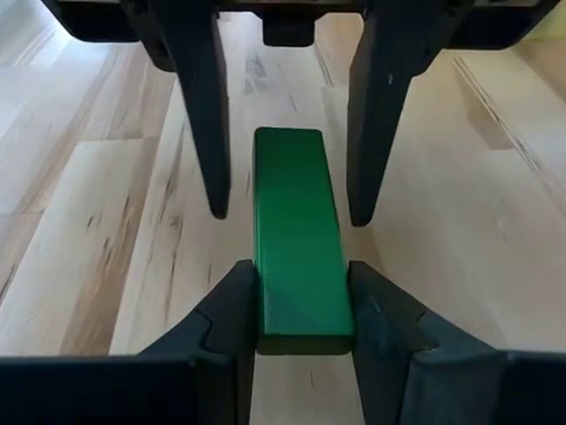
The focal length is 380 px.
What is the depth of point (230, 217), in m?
0.16
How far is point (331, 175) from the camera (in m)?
0.18
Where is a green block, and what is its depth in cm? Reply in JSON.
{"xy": [307, 320], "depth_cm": 9.1}
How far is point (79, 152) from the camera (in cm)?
19.3
